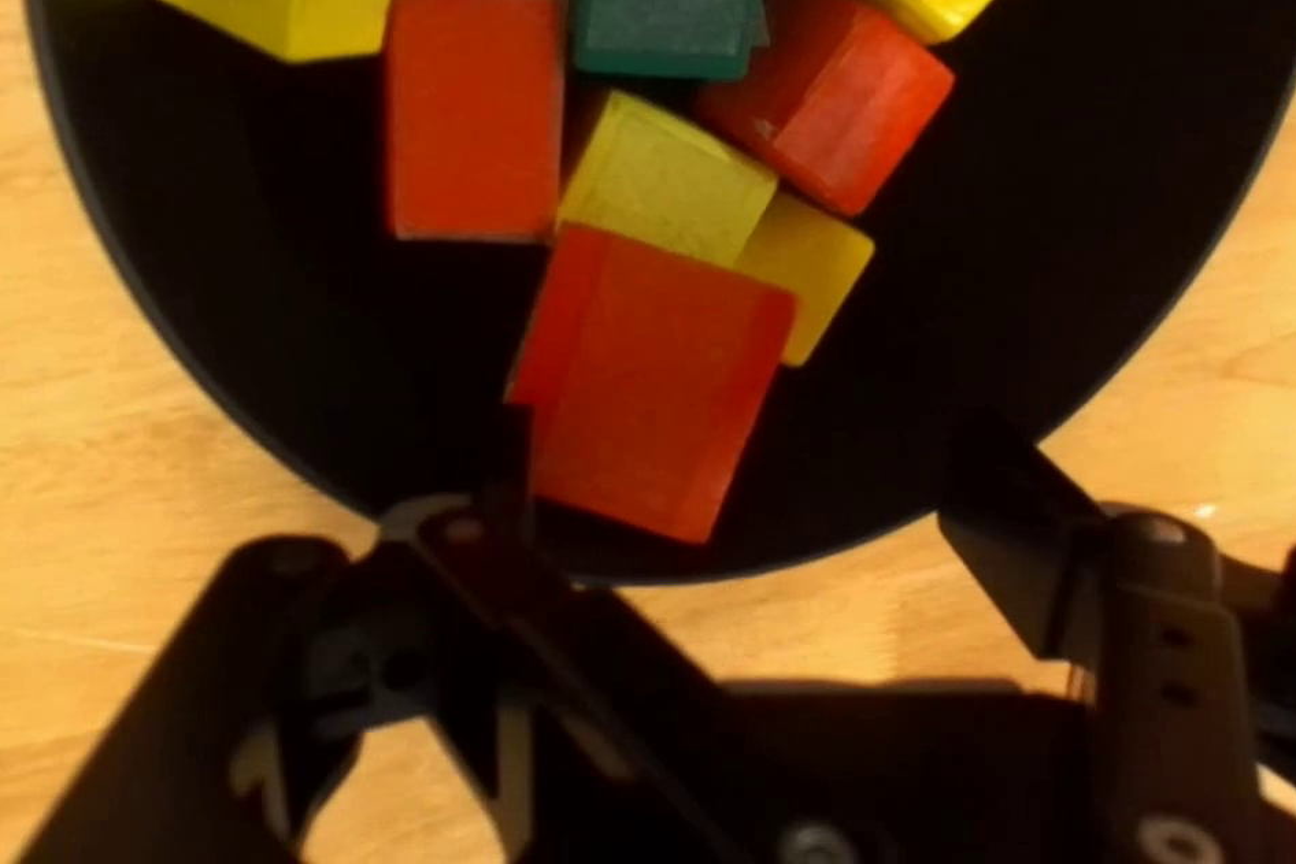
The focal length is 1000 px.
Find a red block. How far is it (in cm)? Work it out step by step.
Pixel: (656, 338)
Endpoints: (599, 513), (682, 256)
Span in pixels = √((682 - 599)² + (513 - 256)²) = 270 px
True span ≈ 4.4 cm
Distance from the camera = focal length · true span / span in pixels = 1000 · 4.4 / 270 = 16.3 cm
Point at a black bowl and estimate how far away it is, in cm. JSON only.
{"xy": [1058, 201], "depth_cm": 17.6}
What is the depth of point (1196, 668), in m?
0.09
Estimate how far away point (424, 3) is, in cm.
14.5
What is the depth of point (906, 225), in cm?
19.5
